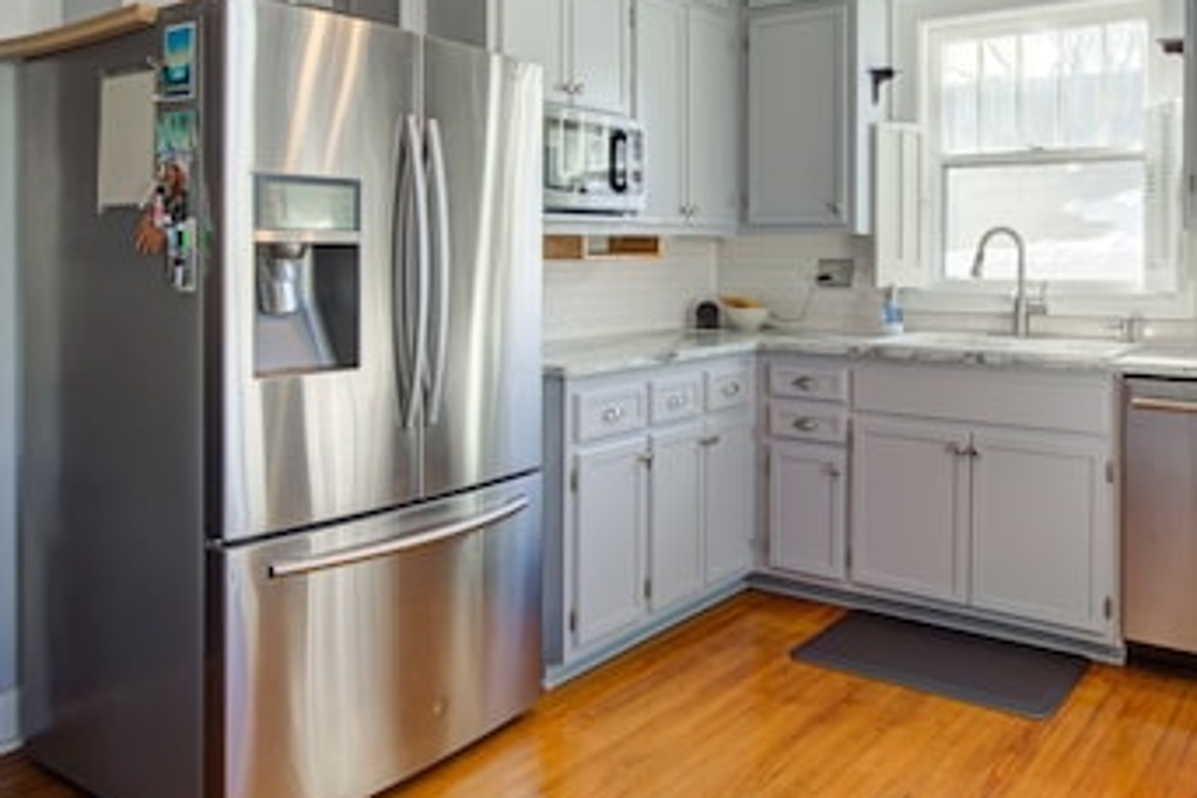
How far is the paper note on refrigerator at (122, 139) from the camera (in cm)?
234.8
